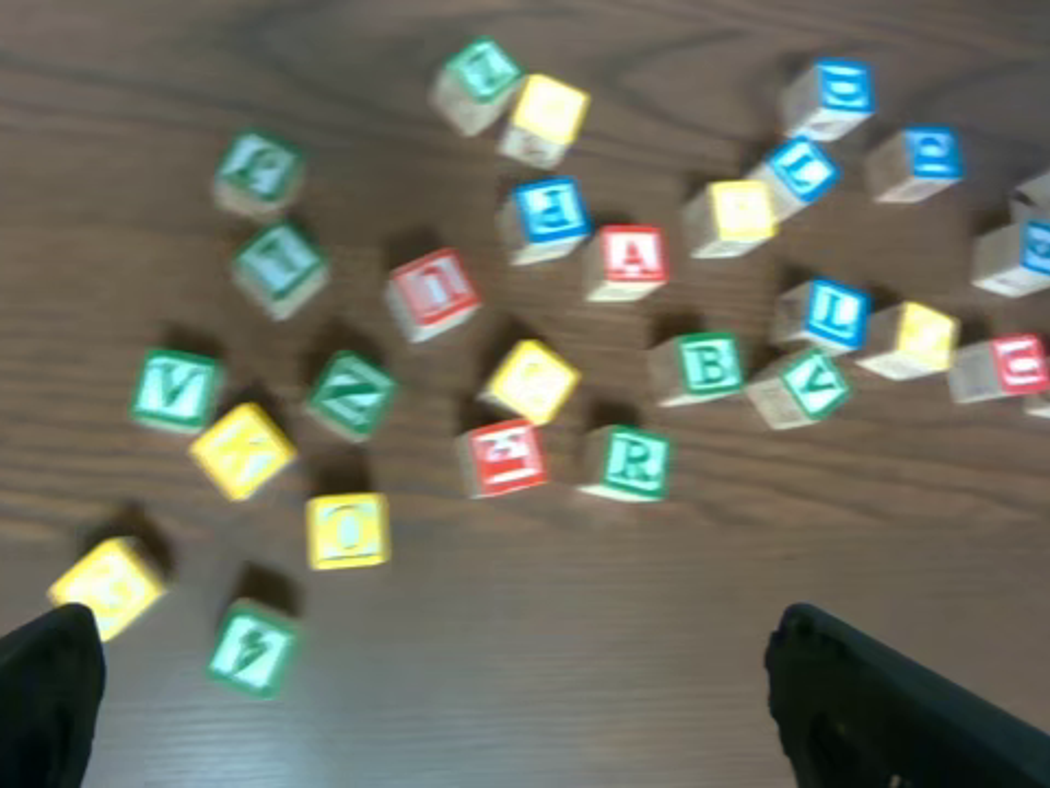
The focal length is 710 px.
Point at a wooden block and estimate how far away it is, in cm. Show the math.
Pixel: (110, 581)
Opposite edges: (83, 559), (135, 619)
Apparent size = sqrt((135 - 83)**2 + (619 - 559)**2) = 79 px
Actual size ~ 3.1 cm
Depth = focal length * actual size / apparent size = 710 * 3.1 / 79 = 27.9 cm
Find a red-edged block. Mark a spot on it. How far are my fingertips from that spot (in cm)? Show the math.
Where the fingertips would meet: pixel (422, 646), depth ~ 9.5 cm
Red-edged block: pixel (499, 449), depth ~ 31.6 cm
Forward = object depth - fingertip depth = 31.6 - 9.5 = 22.1 cm
Right of the fingertips ~ 3.2 cm
Down from the fingertips ~ -0.9 cm
Distance = sqrt(forward**2 + right**2 + down**2) = sqrt(22.1**2 + 3.2**2 + (-0.9)**2) = 22.3 cm
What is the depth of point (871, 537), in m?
0.37
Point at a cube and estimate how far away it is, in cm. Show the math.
Pixel: (257, 644)
Opposite edges: (237, 690), (270, 609)
Apparent size = sqrt((270 - 237)**2 + (690 - 609)**2) = 87 px
Actual size ~ 3.4 cm
Depth = focal length * actual size / apparent size = 710 * 3.4 / 87 = 27.7 cm
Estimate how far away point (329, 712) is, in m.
0.31
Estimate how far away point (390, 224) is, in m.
0.36
